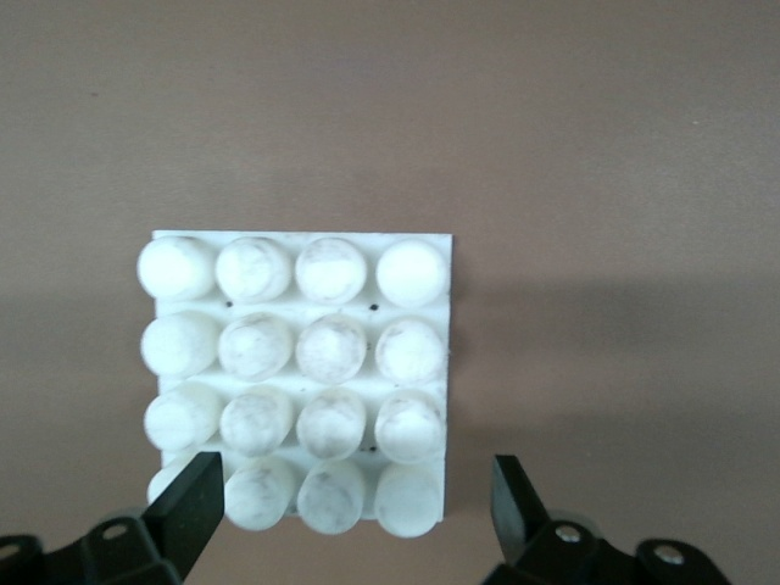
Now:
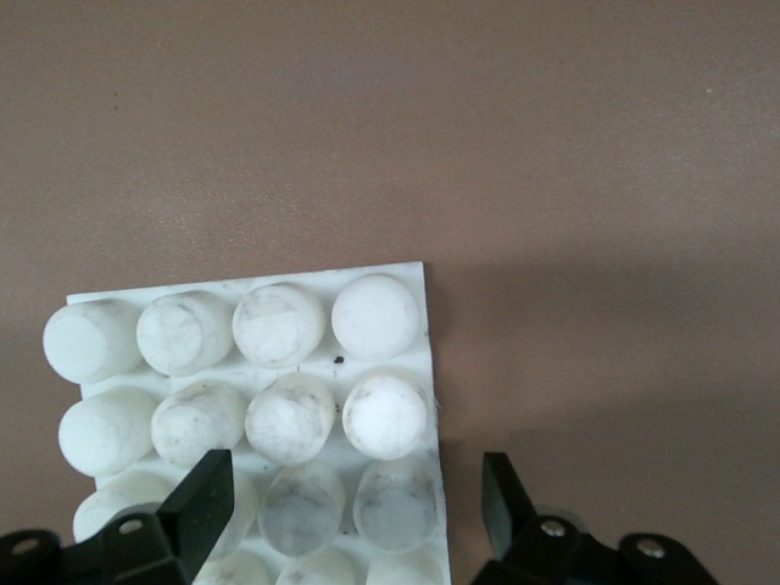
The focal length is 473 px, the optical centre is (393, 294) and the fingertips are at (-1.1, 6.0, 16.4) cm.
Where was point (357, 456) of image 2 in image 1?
[382, 384]
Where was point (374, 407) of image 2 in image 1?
[403, 343]
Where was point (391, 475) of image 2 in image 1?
[410, 401]
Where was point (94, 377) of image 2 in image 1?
[177, 297]
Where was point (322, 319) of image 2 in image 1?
[366, 272]
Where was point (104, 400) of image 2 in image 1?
[182, 317]
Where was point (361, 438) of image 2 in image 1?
[390, 367]
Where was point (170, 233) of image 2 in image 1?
[244, 188]
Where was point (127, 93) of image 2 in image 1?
[222, 68]
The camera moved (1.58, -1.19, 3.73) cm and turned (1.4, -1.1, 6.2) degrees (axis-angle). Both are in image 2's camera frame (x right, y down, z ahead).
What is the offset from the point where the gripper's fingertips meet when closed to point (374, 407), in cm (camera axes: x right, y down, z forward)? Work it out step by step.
In image 1: (403, 343)
Lens distortion: small
With the camera's turn undone = (403, 343) rotated by (-1.4, 1.1, -6.2) degrees = (418, 353)
Parallax in y = 353 - 407 = -54 px
Pixels from centre = 353 - 294 = 59 px
Depth = (focal length * move down - pixels from centre * move ahead) / parallax = (473 * (-1.19) - 59 * 3.73) / (-54) = (-562.87 - 220.07) / (-54) = -782.94 / (-54) = 14.5 cm
Right of the camera = (x - centre x) * depth / focal length = (374 - 393) * 14.5 / 473 = -0.6 cm
Down from the camera = (y - centre y) * depth / focal length = (407 - 294) * 14.5 / 473 = 3.5 cm
Offset = (right, down, depth) - fingertips = (-0.6, 3.5, 14.5) - (-1.1, 6.0, 16.4) = (0.5, -2.5, -1.9) cm
If I closed now, would that point be between the fingertips? no
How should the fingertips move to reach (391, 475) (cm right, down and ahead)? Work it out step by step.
In image 1: (410, 401)
Lens distortion: small
With the camera's turn undone = (410, 401) rotated by (-1.4, 1.1, -6.2) degrees = (431, 410)
Parallax in y = 410 - 475 = -65 px
Pixels from centre = 410 - 294 = 116 px
Depth = (focal length * move down - pixels from centre * move ahead) / parallax = (473 * (-1.19) - 116 * 3.73) / (-65) = (-562.87 - 432.68) / (-65) = -995.55 / (-65) = 15.3 cm
Right of the camera = (x - centre x) * depth / focal length = (391 - 393) * 15.3 / 473 = -0.1 cm
Down from the camera = (y - centre y) * depth / focal length = (475 - 294) * 15.3 / 473 = 5.9 cm
Offset = (right, down, depth) - fingertips = (-0.1, 5.9, 15.3) - (-1.1, 6.0, 16.4) = (1.0, -0.1, -1.1) cm
If I closed now, would that point be between the fingertips? yes
